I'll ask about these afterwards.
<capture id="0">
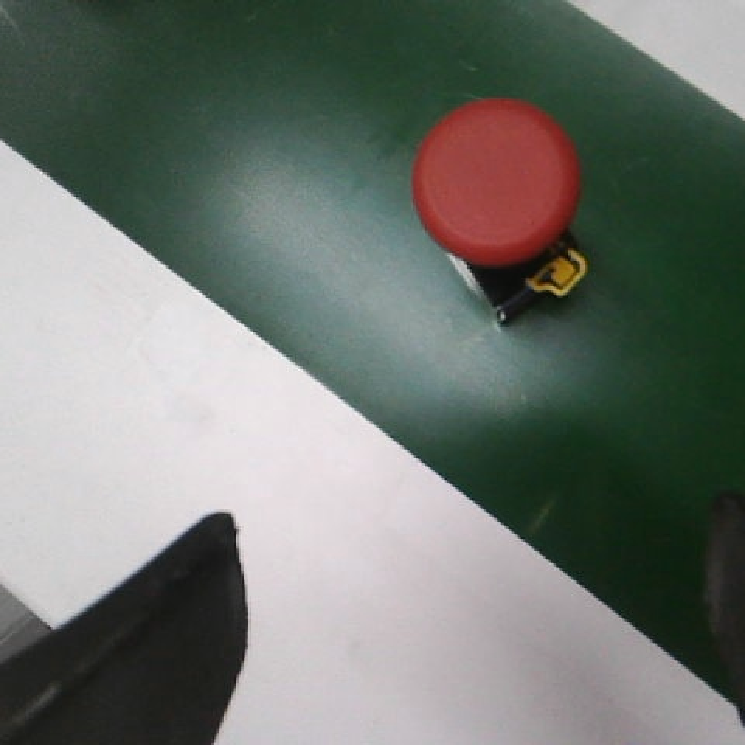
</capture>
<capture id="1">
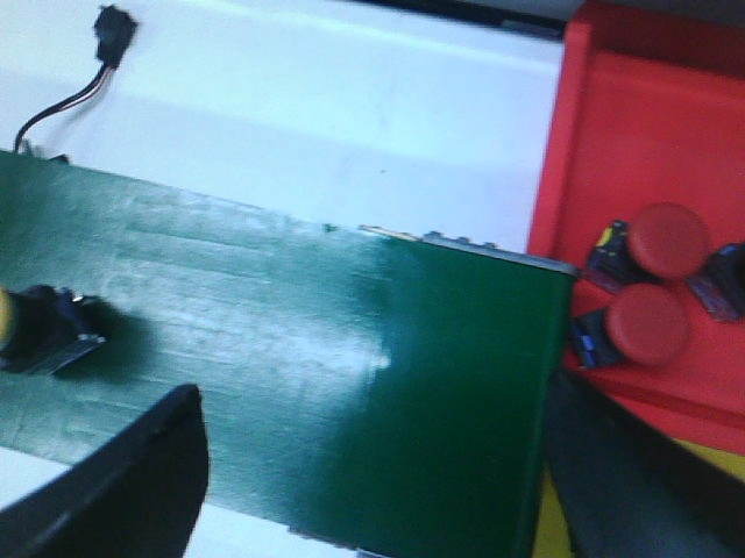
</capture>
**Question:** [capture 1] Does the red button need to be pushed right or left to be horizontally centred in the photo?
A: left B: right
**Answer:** A: left

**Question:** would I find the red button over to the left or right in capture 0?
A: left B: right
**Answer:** B: right

